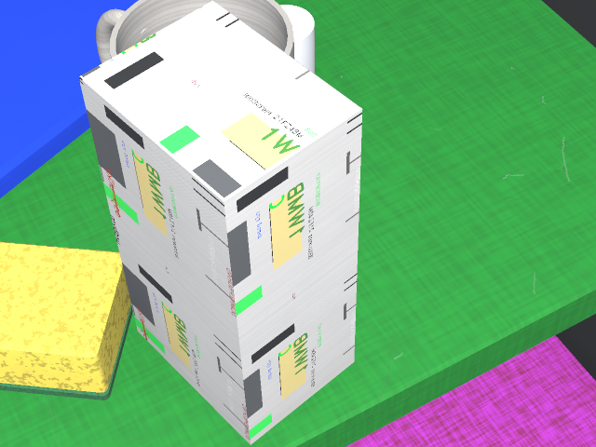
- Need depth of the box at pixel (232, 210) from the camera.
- 39.3 centimetres
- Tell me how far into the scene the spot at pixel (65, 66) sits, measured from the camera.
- 68.8 centimetres
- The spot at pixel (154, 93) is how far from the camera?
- 42.1 centimetres
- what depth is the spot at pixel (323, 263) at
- 46.4 centimetres
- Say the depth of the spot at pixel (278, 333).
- 47.4 centimetres
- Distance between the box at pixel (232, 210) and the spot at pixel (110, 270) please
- 16.1 centimetres
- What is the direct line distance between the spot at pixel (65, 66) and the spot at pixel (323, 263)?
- 29.5 centimetres
